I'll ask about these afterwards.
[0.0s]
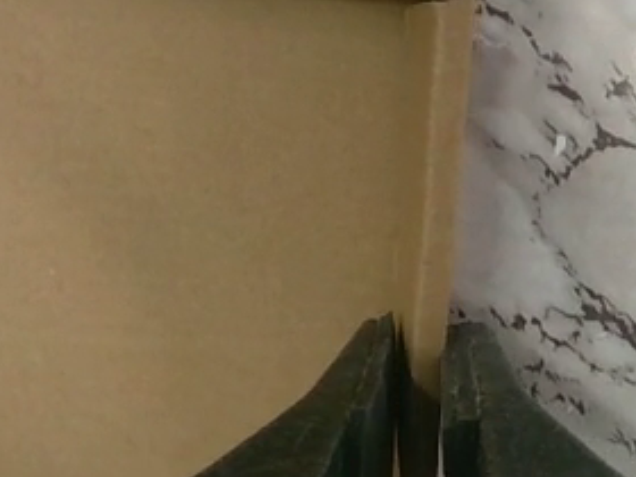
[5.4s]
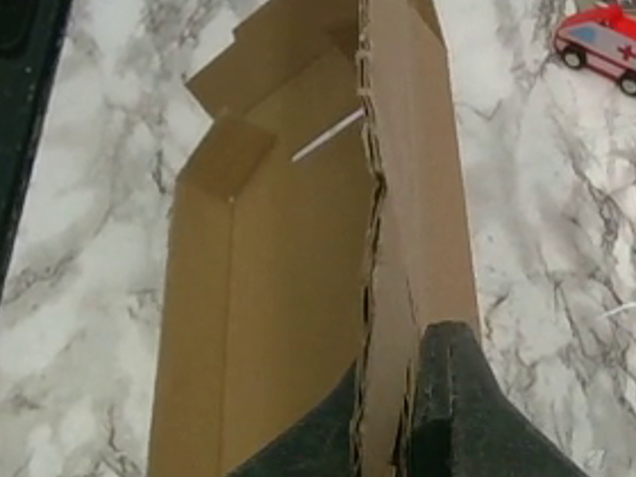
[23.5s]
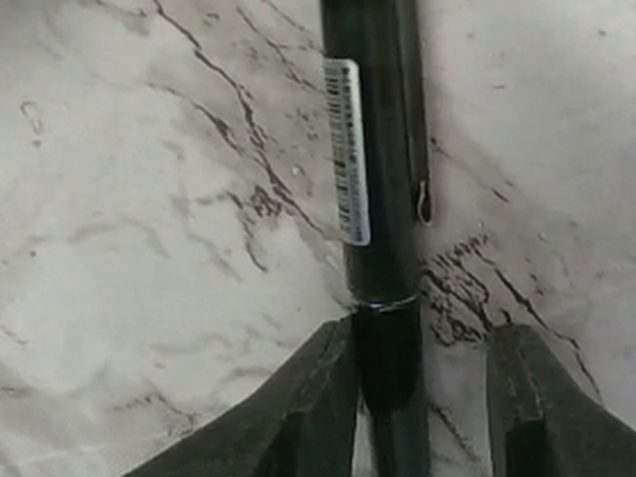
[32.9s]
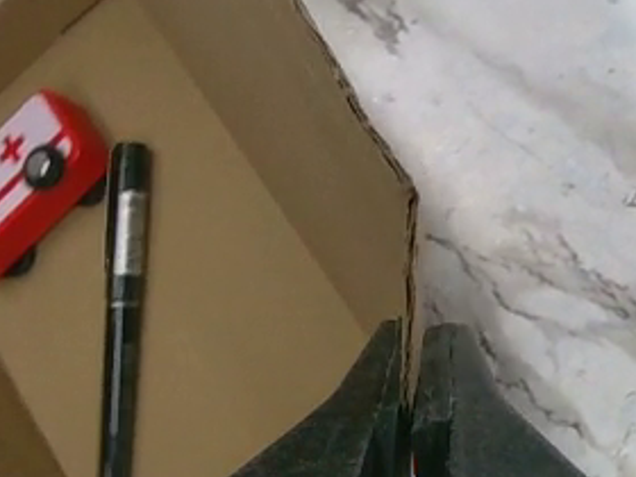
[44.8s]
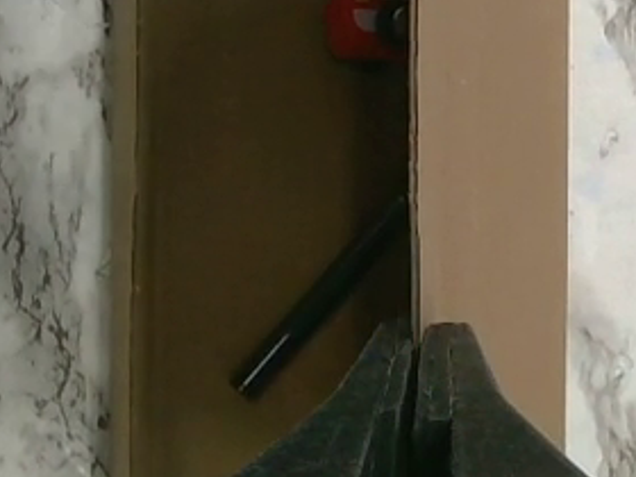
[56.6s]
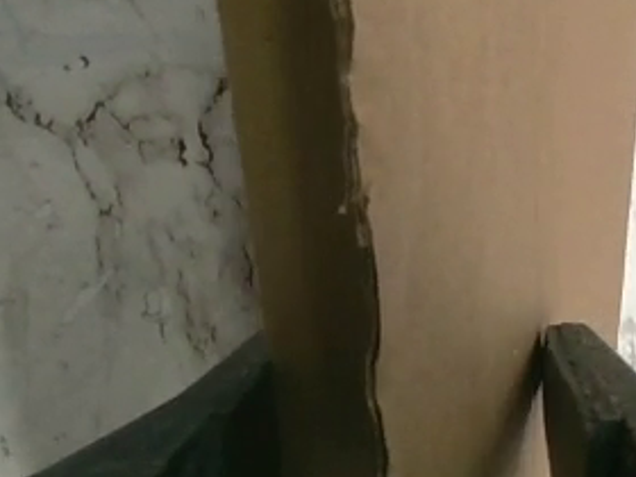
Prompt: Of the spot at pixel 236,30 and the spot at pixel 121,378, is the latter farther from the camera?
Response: yes

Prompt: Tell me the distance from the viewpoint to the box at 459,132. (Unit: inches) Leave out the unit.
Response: 4.2

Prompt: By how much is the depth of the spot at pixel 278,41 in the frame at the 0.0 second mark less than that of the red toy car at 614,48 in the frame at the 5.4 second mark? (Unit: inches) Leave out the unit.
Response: 13.7

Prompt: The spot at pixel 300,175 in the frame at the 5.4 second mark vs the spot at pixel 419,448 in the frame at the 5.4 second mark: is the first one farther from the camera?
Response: yes

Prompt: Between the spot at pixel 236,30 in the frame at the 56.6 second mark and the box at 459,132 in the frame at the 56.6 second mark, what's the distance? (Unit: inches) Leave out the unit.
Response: 1.2

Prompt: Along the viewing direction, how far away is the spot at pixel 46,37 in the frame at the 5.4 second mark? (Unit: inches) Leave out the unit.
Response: 22.2

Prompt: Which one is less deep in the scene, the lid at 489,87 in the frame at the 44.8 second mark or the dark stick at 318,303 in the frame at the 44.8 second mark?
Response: lid

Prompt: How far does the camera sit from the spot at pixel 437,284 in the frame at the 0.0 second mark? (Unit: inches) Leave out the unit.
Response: 5.0

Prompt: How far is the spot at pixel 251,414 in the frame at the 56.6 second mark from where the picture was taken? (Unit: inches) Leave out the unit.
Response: 4.4

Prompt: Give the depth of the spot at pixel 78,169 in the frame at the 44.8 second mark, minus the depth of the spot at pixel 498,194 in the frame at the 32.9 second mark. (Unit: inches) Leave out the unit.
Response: -2.4

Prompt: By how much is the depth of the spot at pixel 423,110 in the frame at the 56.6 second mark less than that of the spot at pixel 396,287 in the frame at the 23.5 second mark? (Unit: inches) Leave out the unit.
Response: 1.7

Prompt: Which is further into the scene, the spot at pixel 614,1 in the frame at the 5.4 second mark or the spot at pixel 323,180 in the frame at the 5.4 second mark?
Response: spot at pixel 614,1 in the frame at the 5.4 second mark

